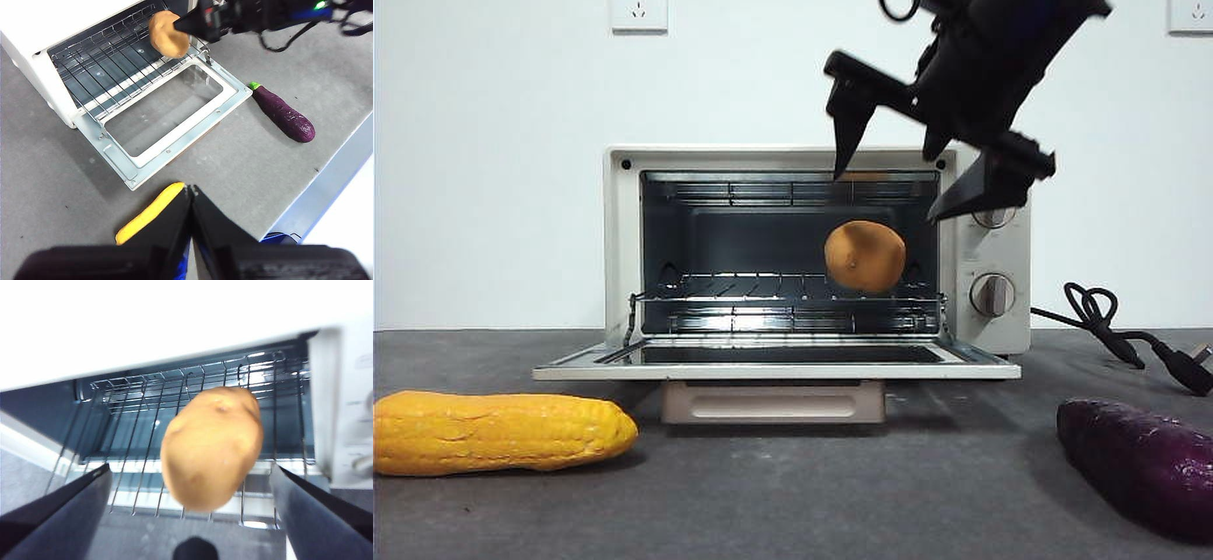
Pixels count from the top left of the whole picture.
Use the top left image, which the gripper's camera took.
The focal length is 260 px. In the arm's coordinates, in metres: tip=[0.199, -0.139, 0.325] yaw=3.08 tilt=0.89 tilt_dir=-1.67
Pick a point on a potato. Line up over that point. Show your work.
Potato: pixel (168, 33)
Where the gripper would land: (183, 268)
Offset right in the picture ≈ -0.028 m
Offset up in the picture ≈ 0.340 m
Picture right, in the arm's axes = (cos(yaw), sin(yaw)) = (cos(3.08), sin(3.08)) = (-0.998, 0.062)
Picture up, in the arm's axes = (-sin(yaw), cos(yaw)) = (-0.062, -0.998)
Move = offset right × picture right + offset up × picture up = -0.028 × (-0.998, 0.062) + 0.340 × (-0.062, -0.998) = (0.007, -0.341) m
Target = tip + move = (0.199, -0.139) + (0.007, -0.341) = (0.206, -0.480) m
Length of the move = √(0.007² + (-0.341)²) = 0.341 m
Lined up before moving (within 0.02 m)? 0.341 ≥ 0.02, so no
